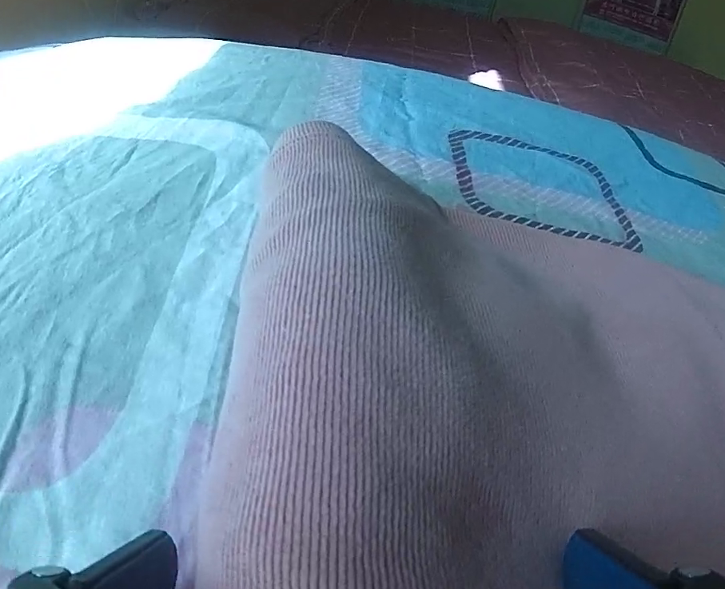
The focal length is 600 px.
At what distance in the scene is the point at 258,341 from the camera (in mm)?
162

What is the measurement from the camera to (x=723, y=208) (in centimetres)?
40.6

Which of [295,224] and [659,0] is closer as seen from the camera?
[295,224]

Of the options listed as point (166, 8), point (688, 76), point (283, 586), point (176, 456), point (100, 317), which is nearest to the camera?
point (283, 586)

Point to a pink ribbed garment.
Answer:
(468, 397)

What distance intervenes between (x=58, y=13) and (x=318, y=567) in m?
1.079

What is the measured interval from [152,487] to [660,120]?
1326 mm

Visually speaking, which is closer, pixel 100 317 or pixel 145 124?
pixel 100 317

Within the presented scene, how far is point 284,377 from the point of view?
0.150 m

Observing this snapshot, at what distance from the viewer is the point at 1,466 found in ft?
0.543

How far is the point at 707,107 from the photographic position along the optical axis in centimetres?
138.0

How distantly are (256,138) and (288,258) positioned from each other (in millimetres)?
178

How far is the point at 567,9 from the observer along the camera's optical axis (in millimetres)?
2055

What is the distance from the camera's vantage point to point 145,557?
0.120 m

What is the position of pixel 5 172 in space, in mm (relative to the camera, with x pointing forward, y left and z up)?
(285, 196, 76)

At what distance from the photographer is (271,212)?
0.217 meters

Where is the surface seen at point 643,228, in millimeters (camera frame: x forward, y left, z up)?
(353, -178, 48)

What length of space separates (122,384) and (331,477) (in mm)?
107
